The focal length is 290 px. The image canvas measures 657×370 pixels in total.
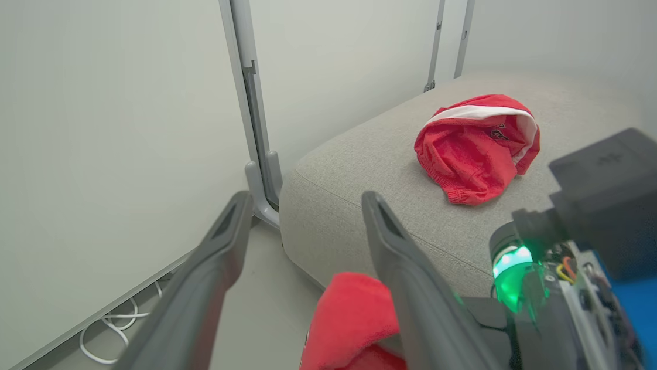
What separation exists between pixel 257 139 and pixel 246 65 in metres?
0.200

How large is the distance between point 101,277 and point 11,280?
0.148 m

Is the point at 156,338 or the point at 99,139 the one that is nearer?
the point at 156,338

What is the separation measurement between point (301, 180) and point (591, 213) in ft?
1.615

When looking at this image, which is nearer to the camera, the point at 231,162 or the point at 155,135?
the point at 155,135

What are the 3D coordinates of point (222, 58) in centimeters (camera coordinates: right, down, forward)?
(-23.8, -28.6, 62.7)

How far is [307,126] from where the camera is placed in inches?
36.15

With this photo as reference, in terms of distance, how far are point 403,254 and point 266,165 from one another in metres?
0.803

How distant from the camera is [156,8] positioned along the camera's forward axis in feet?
1.620

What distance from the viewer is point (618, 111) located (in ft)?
2.309

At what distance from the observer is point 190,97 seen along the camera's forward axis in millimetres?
601

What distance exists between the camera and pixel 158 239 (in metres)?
0.655

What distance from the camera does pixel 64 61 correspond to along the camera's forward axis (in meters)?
0.422

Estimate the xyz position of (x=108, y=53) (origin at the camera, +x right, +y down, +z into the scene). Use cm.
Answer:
(-38.2, -22.8, 46.3)

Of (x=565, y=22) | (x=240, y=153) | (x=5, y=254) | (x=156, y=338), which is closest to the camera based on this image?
(x=156, y=338)

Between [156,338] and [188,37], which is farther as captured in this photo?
[188,37]

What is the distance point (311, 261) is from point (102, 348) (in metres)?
0.515

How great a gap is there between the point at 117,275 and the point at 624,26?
64.85 inches

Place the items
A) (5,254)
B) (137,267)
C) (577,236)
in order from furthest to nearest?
(137,267)
(5,254)
(577,236)

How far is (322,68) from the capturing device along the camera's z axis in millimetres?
874

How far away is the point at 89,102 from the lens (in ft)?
1.527

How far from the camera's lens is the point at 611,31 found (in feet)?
3.071

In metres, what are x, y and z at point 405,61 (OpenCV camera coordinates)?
(0.334, -0.536, 1.231)
